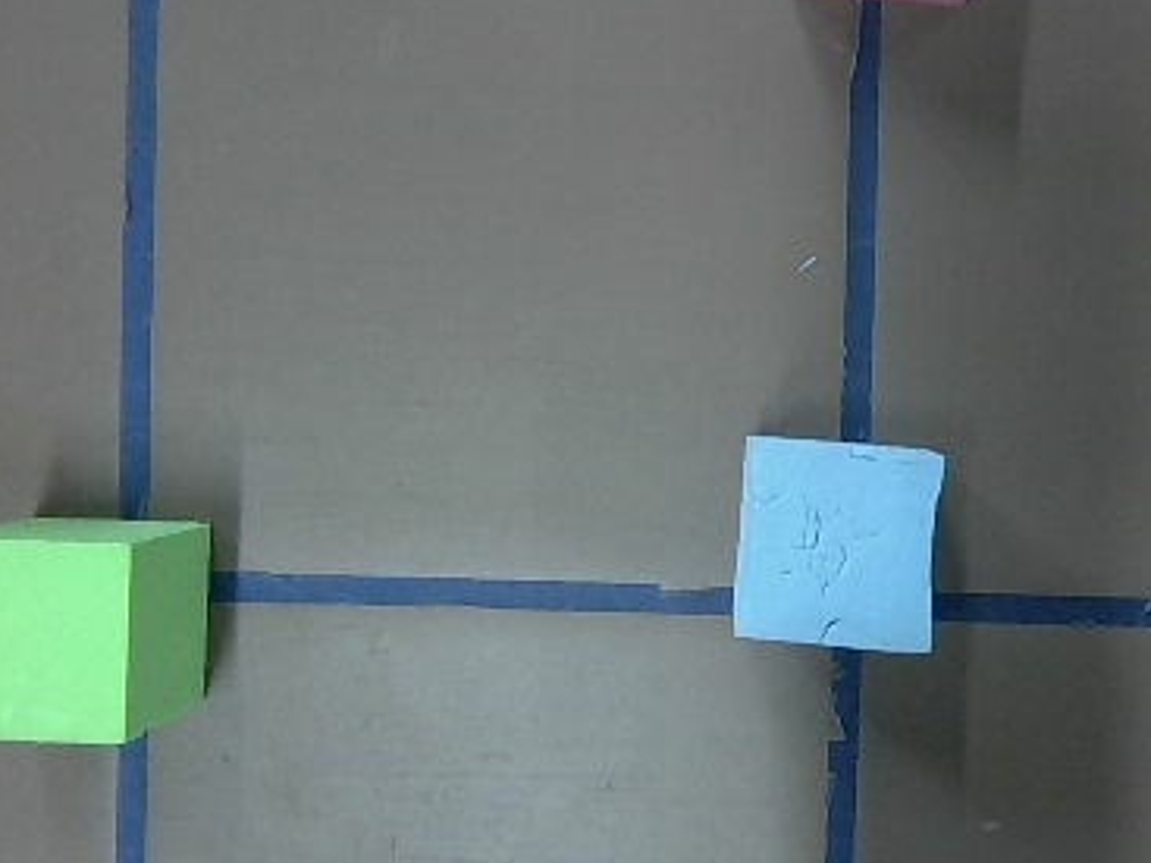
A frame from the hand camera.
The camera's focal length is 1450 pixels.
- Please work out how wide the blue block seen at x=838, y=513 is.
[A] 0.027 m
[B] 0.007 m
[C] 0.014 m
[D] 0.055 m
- D
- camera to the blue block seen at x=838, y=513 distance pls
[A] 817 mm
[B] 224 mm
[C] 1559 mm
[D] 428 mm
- D
